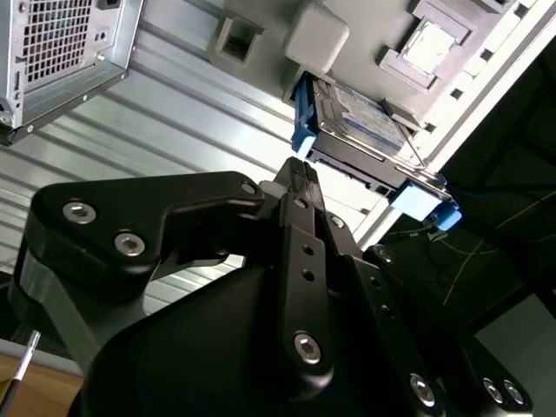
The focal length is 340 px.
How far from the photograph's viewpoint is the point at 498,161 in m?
1.251

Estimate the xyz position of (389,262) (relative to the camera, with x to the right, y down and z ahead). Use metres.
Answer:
(0.039, 0.019, 0.118)

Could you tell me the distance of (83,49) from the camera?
263 mm

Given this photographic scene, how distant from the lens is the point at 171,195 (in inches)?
3.64

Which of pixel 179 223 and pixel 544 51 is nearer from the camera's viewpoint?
pixel 179 223

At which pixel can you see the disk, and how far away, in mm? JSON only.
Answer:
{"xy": [358, 117], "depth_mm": 255}

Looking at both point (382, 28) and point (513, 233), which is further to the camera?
point (513, 233)

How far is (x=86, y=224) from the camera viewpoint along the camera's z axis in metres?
0.071

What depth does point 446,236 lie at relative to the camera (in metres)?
1.455

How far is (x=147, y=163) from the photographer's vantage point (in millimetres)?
396

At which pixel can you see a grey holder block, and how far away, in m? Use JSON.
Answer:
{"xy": [317, 36], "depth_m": 0.183}

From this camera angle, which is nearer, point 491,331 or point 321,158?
point 321,158

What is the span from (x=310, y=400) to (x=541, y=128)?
57.73 inches

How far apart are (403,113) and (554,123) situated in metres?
1.195

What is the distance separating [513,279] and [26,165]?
185.5 centimetres

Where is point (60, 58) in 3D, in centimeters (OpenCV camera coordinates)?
(-15.1, -10.4, 23.8)

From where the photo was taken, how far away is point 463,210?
4.523 ft

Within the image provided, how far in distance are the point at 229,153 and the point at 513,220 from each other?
144.3 cm

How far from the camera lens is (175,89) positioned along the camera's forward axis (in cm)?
34.8
